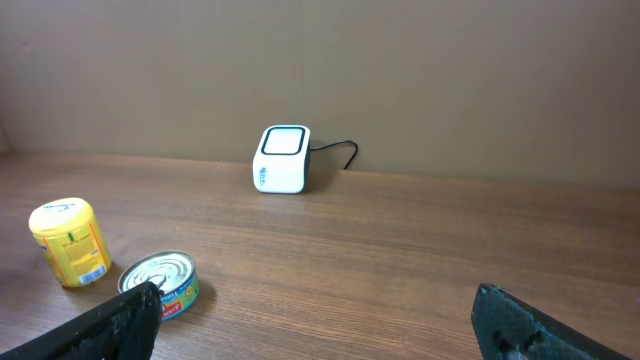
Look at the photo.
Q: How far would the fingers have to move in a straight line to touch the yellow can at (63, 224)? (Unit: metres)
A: 0.358 metres
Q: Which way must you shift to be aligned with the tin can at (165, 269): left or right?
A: left
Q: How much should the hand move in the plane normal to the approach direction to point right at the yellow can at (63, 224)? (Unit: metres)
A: 0.267 metres left / 0.112 metres down
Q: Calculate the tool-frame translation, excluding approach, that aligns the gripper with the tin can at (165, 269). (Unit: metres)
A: 0.161 metres left / 0.157 metres down
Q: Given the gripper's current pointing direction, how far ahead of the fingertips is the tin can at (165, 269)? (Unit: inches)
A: 7.8 inches
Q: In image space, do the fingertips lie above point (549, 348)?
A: yes
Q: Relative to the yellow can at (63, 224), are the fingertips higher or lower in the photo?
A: lower
